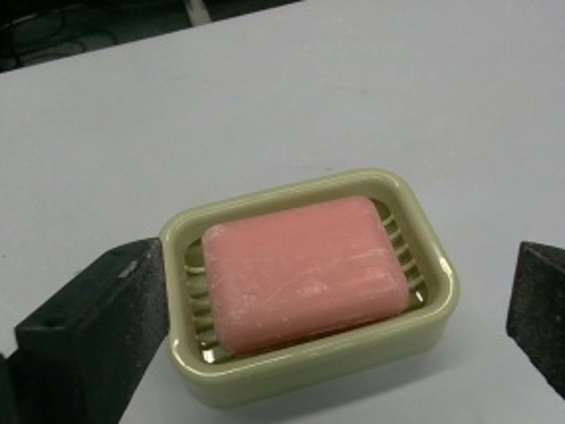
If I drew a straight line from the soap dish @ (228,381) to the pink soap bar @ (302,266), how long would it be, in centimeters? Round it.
5 centimeters.
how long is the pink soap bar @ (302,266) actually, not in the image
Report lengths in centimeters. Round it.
7 centimeters.
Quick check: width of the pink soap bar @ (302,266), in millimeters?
53 millimeters.
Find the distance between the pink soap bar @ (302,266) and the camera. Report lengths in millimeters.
171 millimeters.
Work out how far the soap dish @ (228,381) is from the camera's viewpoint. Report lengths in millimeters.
164 millimeters.
